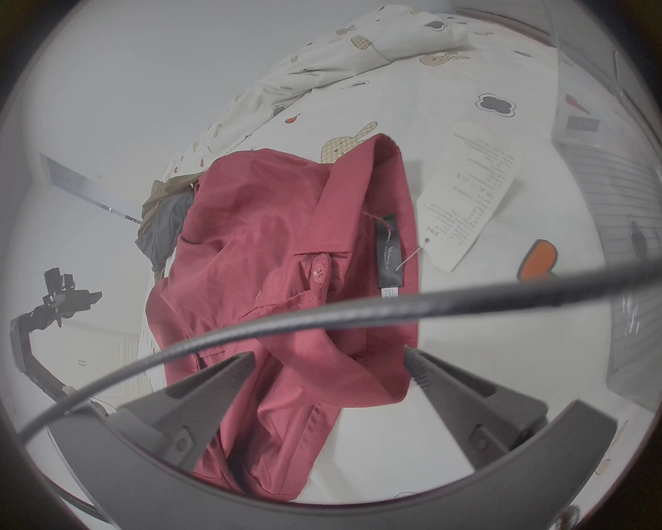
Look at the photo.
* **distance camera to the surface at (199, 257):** 20.0 centimetres
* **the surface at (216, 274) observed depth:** 17.7 centimetres
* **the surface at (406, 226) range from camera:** 12.0 centimetres
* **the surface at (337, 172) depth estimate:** 13.2 centimetres
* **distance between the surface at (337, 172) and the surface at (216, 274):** 16.2 centimetres
